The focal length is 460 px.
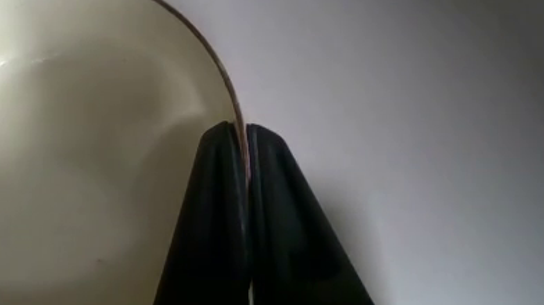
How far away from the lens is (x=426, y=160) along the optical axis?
166mm

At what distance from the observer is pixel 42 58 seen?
0.158 meters

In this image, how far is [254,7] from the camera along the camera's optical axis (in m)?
0.196

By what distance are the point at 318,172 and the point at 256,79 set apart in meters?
0.046

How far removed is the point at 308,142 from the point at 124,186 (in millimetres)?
69

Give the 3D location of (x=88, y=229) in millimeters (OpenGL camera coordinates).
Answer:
(-64, -27, -152)

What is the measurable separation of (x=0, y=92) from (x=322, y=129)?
12.2cm

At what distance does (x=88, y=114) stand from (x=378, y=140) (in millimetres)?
105

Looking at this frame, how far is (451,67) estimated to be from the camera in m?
0.178

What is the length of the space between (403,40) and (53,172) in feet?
0.463

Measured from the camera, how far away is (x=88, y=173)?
15.5 centimetres

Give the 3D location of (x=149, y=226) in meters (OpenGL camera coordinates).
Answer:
(-0.042, -0.025, -0.151)

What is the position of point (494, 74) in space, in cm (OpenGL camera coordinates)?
(7.9, 2.8, -17.5)

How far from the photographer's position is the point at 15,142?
157 mm

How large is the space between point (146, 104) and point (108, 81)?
1.7cm

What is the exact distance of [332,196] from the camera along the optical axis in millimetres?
165

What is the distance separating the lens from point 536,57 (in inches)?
6.91

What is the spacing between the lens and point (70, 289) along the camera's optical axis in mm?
148
